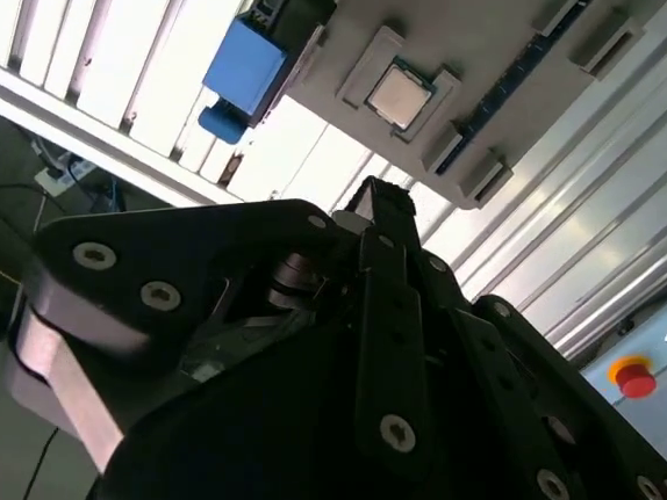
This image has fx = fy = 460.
how far the disk at (245,66) from the small square processor chip at (397,95)
(in metres)
Around 0.163 meters.
I'd like to know the width of the small square processor chip. (in metres)
Close to 0.033 meters.
Between the disk and the small square processor chip, which is nearer the lens?
That would be the disk.
